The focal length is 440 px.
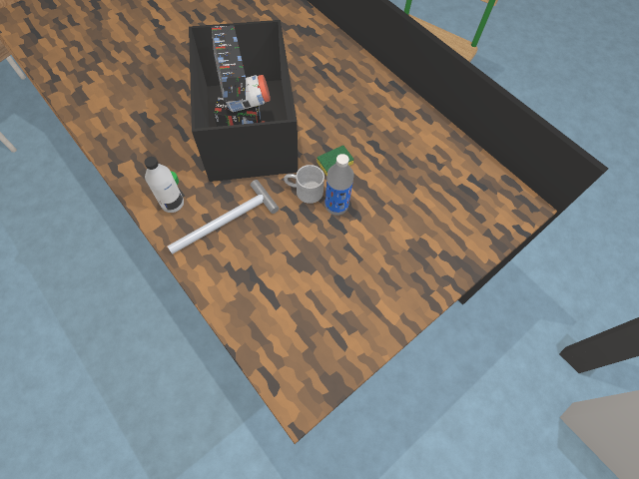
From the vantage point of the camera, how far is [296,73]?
1.465 metres

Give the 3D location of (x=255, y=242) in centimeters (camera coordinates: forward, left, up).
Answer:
(118.1, 17.5, -0.9)

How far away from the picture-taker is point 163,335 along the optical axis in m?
1.919

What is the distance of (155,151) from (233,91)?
0.326m

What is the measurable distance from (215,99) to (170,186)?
0.421 m

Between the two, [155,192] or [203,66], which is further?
[203,66]

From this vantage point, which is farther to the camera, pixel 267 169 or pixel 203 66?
pixel 203 66

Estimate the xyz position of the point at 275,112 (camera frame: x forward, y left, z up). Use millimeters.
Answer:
(1383, 141, 404)

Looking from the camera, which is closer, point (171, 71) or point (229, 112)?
point (229, 112)

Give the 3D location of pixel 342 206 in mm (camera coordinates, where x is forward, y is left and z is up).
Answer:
(1189, -64, 91)

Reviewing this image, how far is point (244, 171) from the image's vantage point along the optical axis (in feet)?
4.077

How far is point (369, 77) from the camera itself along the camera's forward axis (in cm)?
146.7

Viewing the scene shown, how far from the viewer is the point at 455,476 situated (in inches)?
67.40

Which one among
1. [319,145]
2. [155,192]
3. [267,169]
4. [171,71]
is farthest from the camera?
[171,71]

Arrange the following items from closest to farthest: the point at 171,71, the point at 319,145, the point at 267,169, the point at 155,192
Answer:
1. the point at 155,192
2. the point at 267,169
3. the point at 319,145
4. the point at 171,71

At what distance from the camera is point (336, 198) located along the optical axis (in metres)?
1.147

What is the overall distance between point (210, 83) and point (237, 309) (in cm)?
76.8

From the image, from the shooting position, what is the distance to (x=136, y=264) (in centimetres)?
206.2

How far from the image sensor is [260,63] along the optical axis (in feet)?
4.501

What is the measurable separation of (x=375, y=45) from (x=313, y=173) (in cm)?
56.2

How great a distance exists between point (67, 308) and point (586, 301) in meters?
2.395

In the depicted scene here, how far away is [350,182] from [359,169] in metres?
0.215

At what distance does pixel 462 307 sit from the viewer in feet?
6.625
